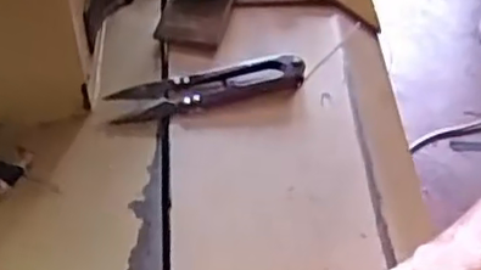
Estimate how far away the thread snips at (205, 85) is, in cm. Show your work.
Edges: (108, 101), (302, 59)
True span ≈ 10.0 cm
Span in the image = √((302 - 108)² + (101 - 59)²) = 198 px
Focal length ≈ 780 px
Distance = focal length × true span / span in the image = 780 × 10.0 / 198 = 39.4 cm
